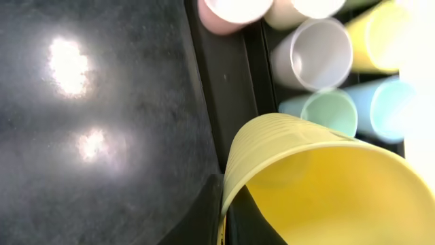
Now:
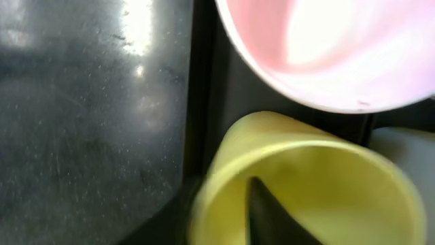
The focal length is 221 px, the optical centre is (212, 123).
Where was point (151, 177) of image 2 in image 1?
[177, 118]
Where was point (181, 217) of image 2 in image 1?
on the gripper
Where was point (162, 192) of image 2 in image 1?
[185, 126]
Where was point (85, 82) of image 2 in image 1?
[129, 75]
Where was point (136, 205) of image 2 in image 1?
[173, 139]
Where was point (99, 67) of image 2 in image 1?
[135, 65]
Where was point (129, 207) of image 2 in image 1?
[169, 142]
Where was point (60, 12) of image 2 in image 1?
[110, 43]
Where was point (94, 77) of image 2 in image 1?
[134, 71]
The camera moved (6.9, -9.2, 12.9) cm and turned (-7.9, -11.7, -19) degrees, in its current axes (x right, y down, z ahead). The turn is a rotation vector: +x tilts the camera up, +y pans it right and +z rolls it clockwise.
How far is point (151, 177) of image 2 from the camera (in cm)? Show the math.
Same point in image 1: (177, 118)
Lens distortion: small
Without the rotation = (177, 118) rotated by (7.9, 11.7, 19) degrees = (230, 84)
Disparity in y = 84 - 177 = -93 px
Pixels from centre = 84 - 123 = -39 px
Depth = (focal length * move down - pixels from centre * move ahead) / disparity = (221 * (-9.2) - (-39) * 12.9) / (-93) = (-2033.2 - (-503.1)) / (-93) = -1530.1 / (-93) = 16.5 cm
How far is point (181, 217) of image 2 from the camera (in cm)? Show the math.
Same point in image 1: it moves with the camera, so can't triangulate
Depth ≈ 6.7 cm
